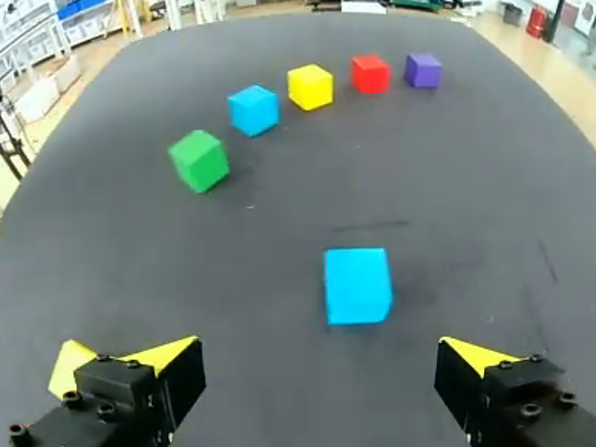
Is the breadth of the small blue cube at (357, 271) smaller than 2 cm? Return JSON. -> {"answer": false}
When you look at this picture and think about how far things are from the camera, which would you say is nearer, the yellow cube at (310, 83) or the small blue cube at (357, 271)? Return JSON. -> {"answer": "small blue cube"}
